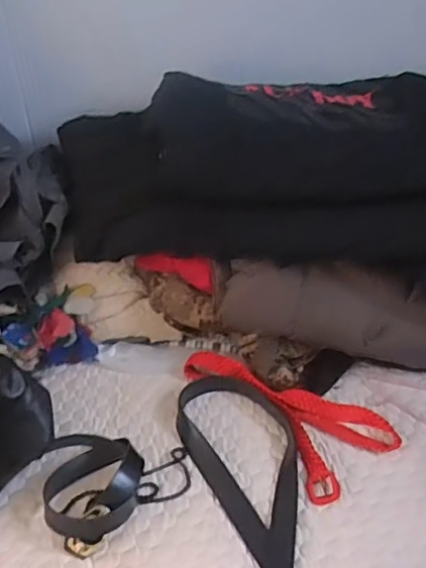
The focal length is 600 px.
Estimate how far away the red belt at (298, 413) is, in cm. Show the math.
Endpoints: (195, 352), (340, 496)
True span ≈ 29.7 cm
Apparent span = √((340 − 195)² + (496 − 352)²) = 204 px
Distance = focal length × true span / apparent span = 600 × 29.7 / 204 = 87.4 cm
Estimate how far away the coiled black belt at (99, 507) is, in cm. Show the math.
Endpoints: (82, 433), (82, 558)
True span ≈ 15.6 cm
Apparent span = 558 − 433 = 125 px
Distance = focal length × true span / apparent span = 600 × 15.6 / 125 = 74.9 cm
